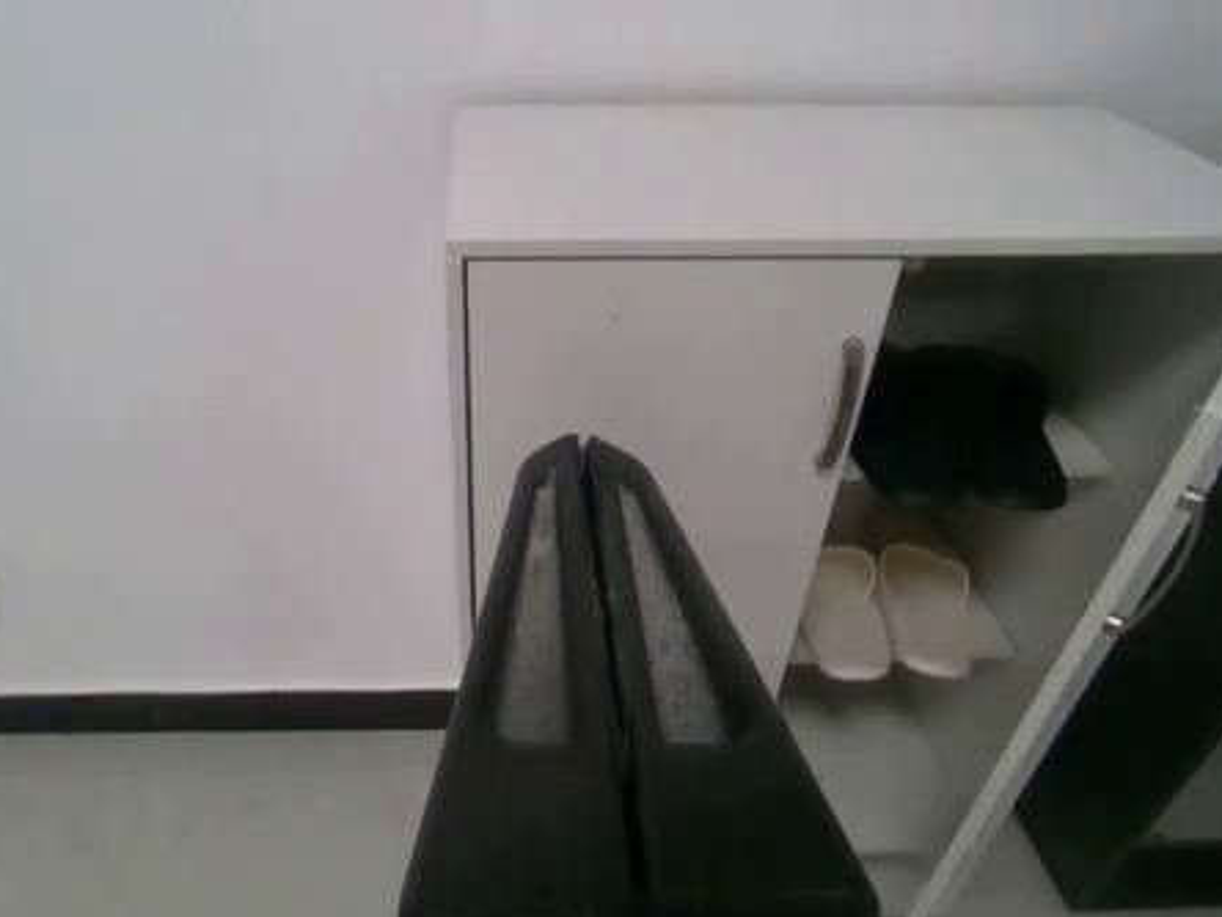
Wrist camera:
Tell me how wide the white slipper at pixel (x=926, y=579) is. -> Probably around 7.1 cm.
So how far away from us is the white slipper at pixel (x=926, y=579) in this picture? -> Around 83.4 cm.
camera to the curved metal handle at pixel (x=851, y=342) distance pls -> Its depth is about 50.6 cm.
